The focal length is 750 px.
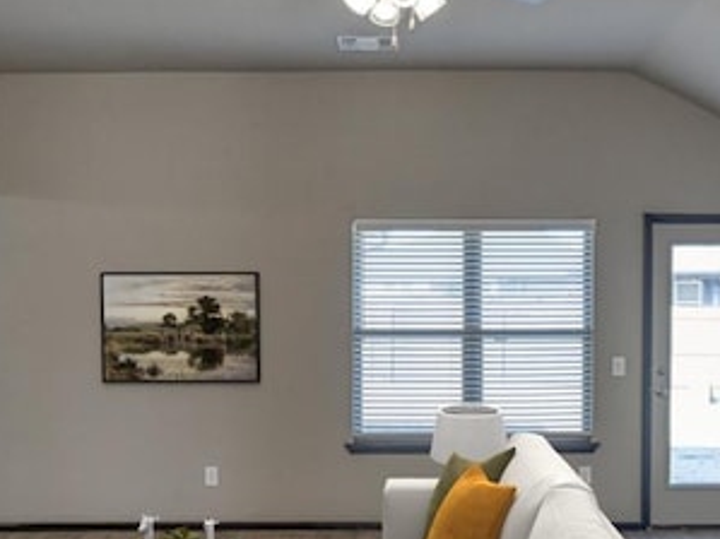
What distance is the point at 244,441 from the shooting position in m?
5.05

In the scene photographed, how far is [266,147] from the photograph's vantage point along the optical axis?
513 centimetres

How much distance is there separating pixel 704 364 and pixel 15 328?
15.3 ft

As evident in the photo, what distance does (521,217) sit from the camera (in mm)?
5008

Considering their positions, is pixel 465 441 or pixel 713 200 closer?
pixel 465 441

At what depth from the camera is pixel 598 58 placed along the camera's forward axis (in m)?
4.71

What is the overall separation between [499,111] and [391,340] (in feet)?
5.58

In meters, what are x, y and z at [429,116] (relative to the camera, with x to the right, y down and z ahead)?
(0.48, -1.02, 5.06)

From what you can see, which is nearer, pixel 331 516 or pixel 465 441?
pixel 465 441

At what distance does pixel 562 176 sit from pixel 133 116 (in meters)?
2.90

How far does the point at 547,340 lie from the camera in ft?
16.4

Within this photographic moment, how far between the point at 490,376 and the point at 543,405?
1.34 ft

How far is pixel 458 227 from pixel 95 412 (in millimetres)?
2744

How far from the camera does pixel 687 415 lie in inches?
193

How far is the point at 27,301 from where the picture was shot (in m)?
5.19

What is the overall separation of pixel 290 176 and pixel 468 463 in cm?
260

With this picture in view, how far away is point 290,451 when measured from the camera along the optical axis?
5025mm

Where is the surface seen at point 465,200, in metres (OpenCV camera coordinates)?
(0.73, -0.46, 5.04)

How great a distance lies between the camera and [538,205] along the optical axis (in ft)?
16.4

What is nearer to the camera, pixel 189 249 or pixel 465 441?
pixel 465 441

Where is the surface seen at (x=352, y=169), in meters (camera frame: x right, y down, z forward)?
(-0.03, -0.66, 5.08)
